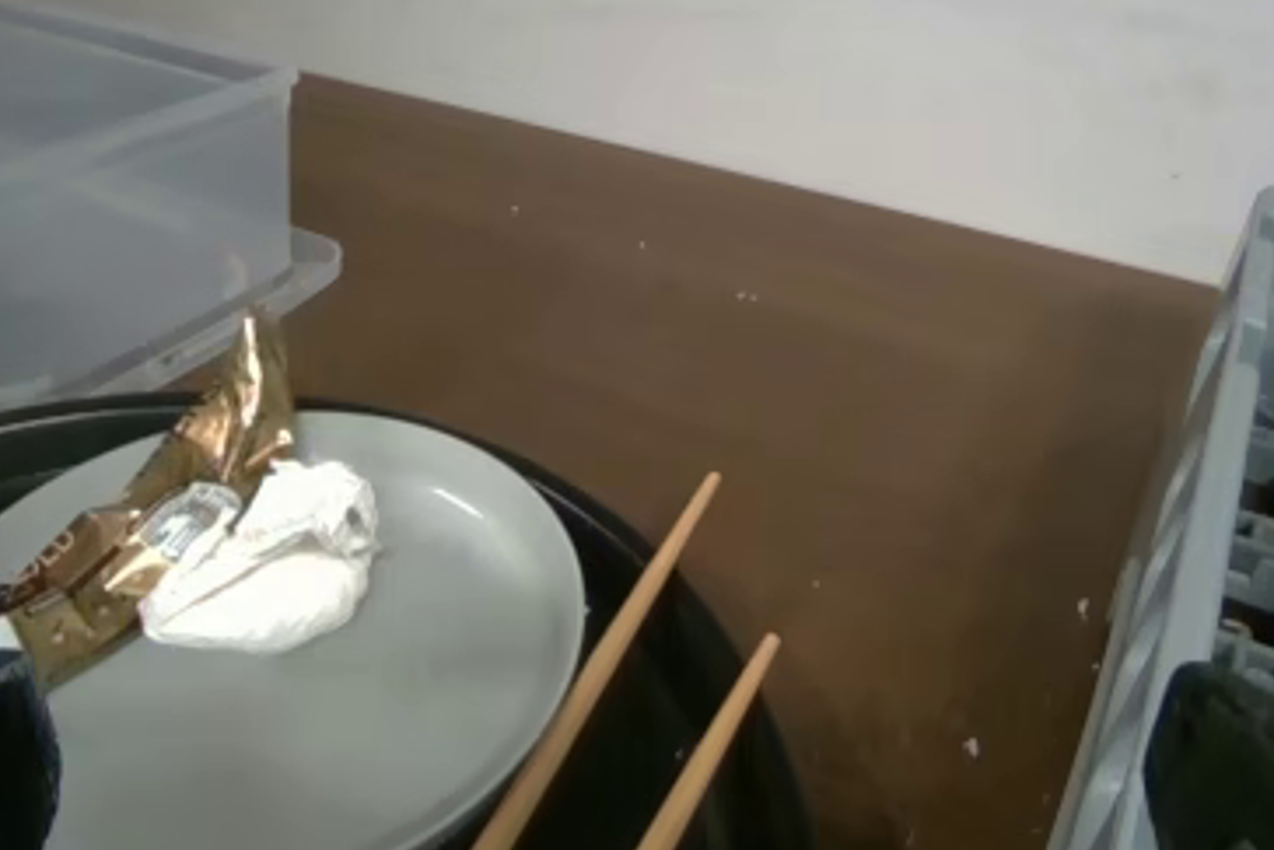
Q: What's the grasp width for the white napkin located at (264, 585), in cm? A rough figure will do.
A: 4 cm
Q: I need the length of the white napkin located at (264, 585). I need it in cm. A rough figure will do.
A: 6 cm
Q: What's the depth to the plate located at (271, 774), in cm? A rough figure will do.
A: 29 cm
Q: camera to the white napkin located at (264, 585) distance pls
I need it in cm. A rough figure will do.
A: 31 cm
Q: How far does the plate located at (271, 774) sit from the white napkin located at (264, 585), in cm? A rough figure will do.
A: 5 cm
